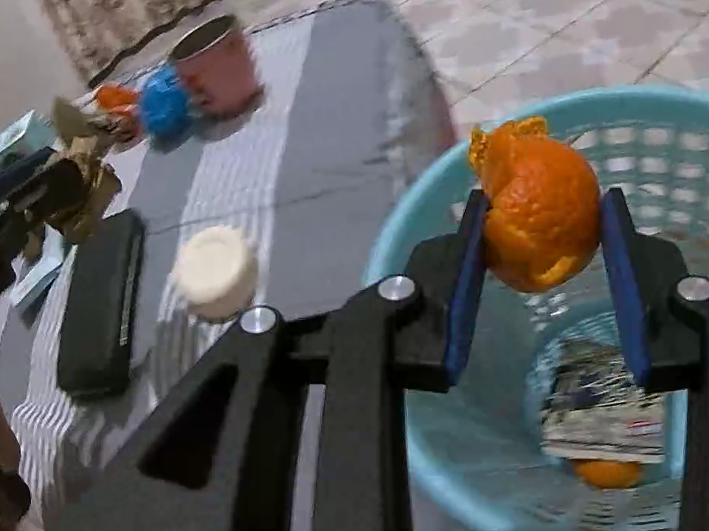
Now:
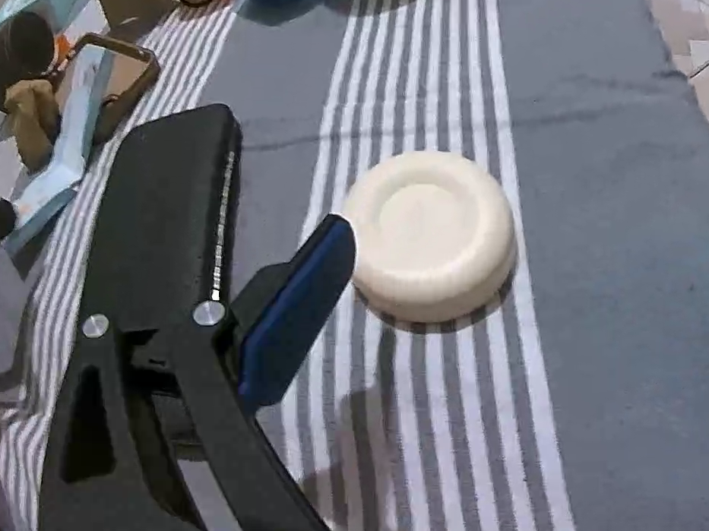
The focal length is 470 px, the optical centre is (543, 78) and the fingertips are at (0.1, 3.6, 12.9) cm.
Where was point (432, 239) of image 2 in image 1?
[211, 271]
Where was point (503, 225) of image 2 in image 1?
[245, 262]
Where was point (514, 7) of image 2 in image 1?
[298, 123]
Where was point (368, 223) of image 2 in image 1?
[187, 265]
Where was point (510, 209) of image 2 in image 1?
[253, 255]
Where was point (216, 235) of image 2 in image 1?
[127, 286]
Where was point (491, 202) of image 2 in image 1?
[239, 251]
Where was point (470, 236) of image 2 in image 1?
[229, 269]
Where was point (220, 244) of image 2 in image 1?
[129, 289]
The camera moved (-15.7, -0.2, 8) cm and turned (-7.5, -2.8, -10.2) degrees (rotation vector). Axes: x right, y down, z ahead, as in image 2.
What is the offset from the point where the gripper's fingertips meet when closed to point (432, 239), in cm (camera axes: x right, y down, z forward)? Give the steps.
Match in image 1: (211, 271)
Lens distortion: too large to triangulate
Depth ≈ 13.9 cm
Right of the camera ≈ -3.5 cm
Down from the camera ≈ 5.1 cm
From the fingertips = (right, down, depth) - fingertips = (-3.5, 5.1, 13.9) - (0.1, 3.6, 12.9) = (-3.6, 1.5, 1.0) cm
Would closing now pinch that exact spot? maybe
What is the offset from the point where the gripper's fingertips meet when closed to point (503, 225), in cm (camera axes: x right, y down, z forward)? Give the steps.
Match in image 1: (245, 262)
Lens distortion: too large to triangulate
Depth ≈ 14.6 cm
Right of the camera = (x - centre x) · depth / focal length = (503 - 543) · 14.6 / 470 = -1.2 cm
Down from the camera = (y - centre y) · depth / focal length = (225 - 78) · 14.6 / 470 = 4.6 cm
From the fingertips = (right, down, depth) - fingertips = (-1.2, 4.6, 14.6) - (0.1, 3.6, 12.9) = (-1.3, 1.0, 1.7) cm
Would closing now pinch that exact spot? maybe
